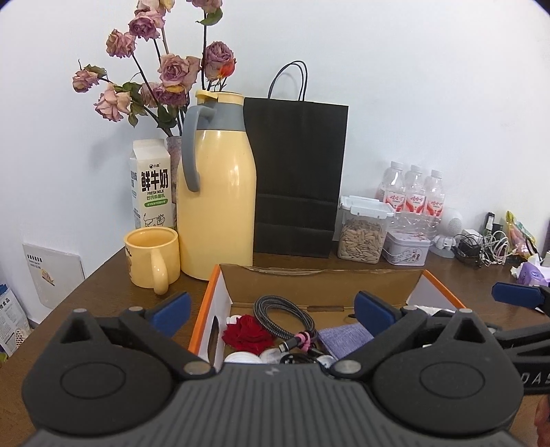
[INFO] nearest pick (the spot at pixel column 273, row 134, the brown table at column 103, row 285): brown table at column 103, row 285
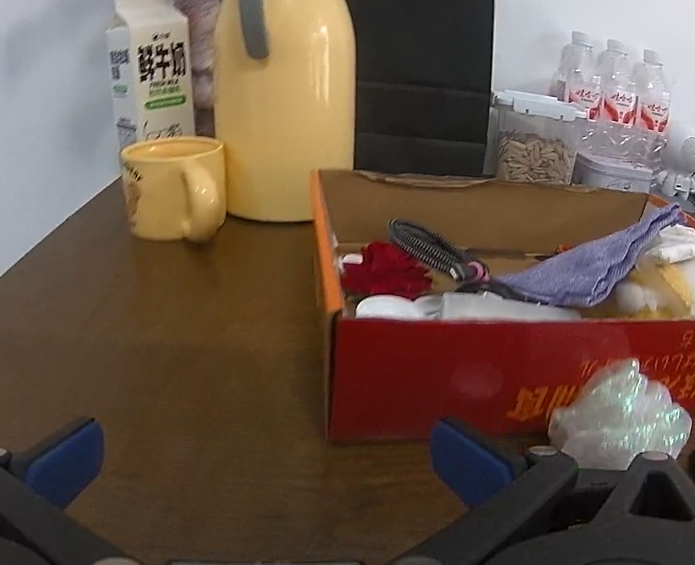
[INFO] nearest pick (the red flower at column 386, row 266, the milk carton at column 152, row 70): red flower
